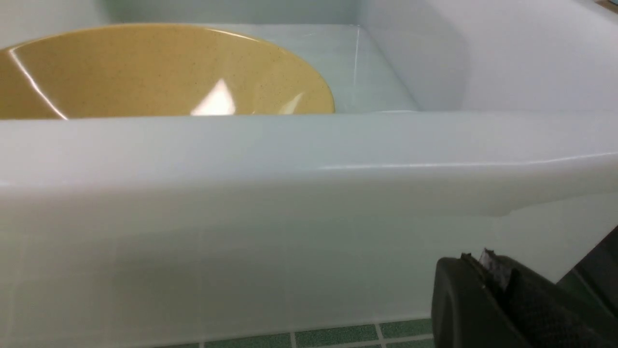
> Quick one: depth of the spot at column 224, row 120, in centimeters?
13 cm
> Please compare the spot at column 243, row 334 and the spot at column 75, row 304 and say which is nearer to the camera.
the spot at column 75, row 304
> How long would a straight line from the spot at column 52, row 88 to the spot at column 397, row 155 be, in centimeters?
27 cm
